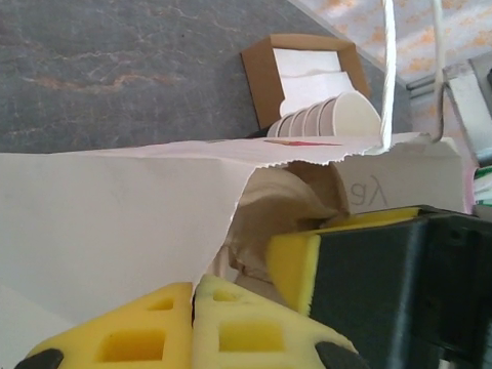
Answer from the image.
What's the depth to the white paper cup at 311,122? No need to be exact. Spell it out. three hundred seventy-one millimetres
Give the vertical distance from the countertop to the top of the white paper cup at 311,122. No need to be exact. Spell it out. one hundred fifty-eight millimetres
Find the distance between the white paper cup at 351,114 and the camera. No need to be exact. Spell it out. three hundred seventy millimetres
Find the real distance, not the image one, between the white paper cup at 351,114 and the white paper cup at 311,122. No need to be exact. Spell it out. thirty-seven millimetres
